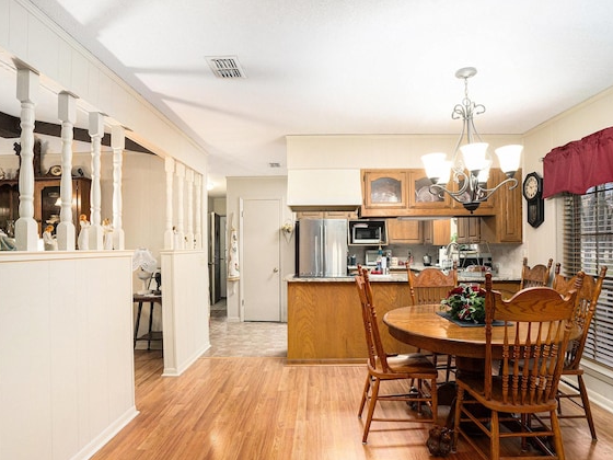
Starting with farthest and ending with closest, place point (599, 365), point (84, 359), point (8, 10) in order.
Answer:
1. point (599, 365)
2. point (84, 359)
3. point (8, 10)

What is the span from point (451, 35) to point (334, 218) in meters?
4.14

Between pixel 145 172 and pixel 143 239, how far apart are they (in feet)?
2.77

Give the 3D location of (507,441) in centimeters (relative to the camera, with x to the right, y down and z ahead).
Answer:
(129, 136, 257)

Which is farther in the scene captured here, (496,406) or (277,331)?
(277,331)

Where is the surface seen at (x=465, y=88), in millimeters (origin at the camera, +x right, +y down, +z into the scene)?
(1212, -1078, 3057)

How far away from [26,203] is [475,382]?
8.67 ft

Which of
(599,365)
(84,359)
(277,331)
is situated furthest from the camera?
(277,331)

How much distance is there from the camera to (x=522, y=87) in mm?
3175

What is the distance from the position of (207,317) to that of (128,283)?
2181 millimetres

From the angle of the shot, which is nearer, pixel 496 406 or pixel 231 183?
pixel 496 406

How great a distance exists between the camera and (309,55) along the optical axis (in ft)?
8.69

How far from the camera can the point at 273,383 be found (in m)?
3.69

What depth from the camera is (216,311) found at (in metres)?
7.92

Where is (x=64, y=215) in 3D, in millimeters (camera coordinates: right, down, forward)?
(-1434, -87, 2397)

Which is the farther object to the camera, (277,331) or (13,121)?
(277,331)

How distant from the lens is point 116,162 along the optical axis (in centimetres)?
317

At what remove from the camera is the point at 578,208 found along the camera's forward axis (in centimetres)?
367

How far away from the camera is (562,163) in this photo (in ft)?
12.1

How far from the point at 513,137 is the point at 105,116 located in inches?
164

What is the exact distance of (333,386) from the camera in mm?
3609

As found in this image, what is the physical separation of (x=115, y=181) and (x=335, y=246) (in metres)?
3.66

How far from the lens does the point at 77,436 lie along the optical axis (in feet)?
7.70
